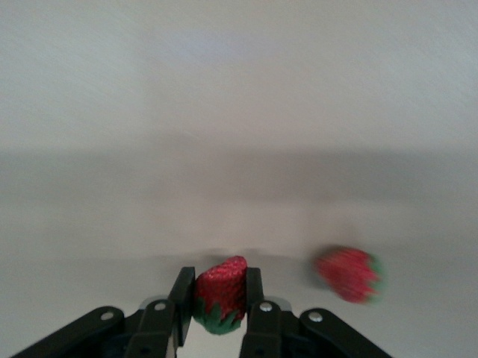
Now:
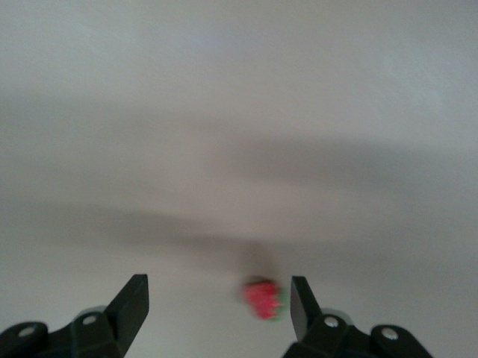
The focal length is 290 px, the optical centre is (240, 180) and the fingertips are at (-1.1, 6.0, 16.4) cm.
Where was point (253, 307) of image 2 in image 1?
[335, 288]
